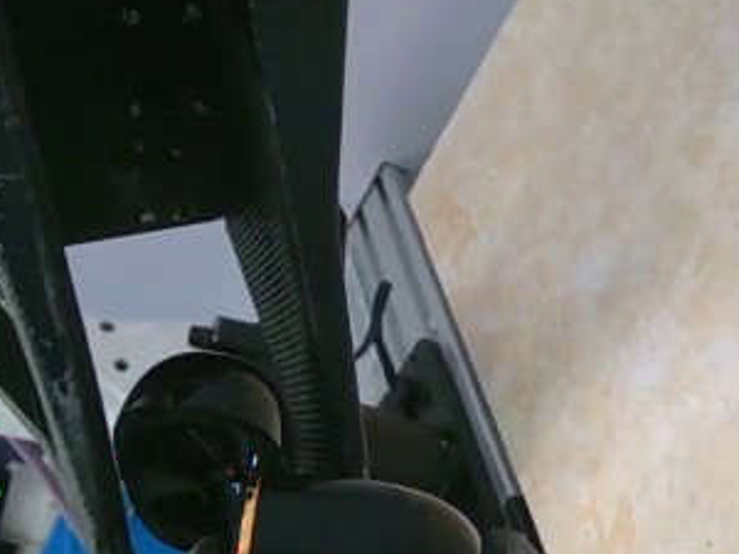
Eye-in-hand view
Input: Which is nearest the camera out of point column 173, row 296 and point column 678, row 385? Tell me briefly.
Output: Point column 678, row 385, by the look of it.
Input: Guess how far point column 548, row 390 is from the lens. Tell me briefly.
Output: Roughly 51.2 cm.
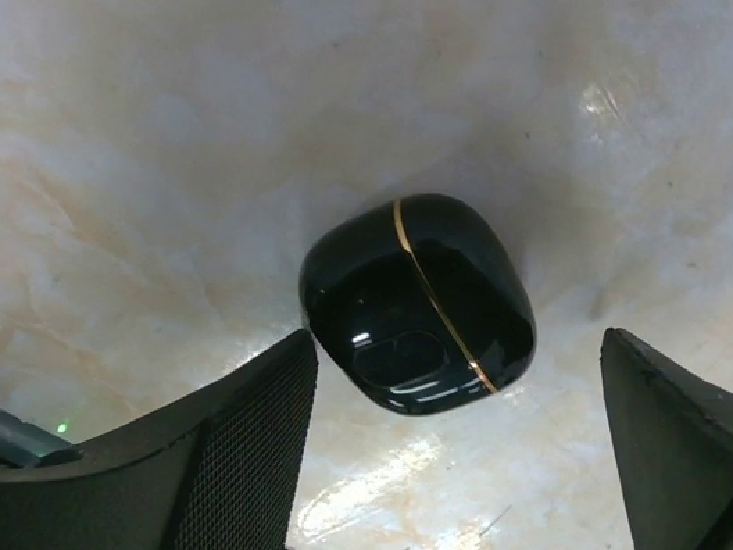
Input: Which is nearest the camera out of point column 658, row 477 and point column 193, row 196? Tell me briefly.
Output: Point column 658, row 477, by the look of it.
Input: Guess how far point column 515, row 93 is from the lens. Tell me briefly.
Output: Roughly 11.7 cm.
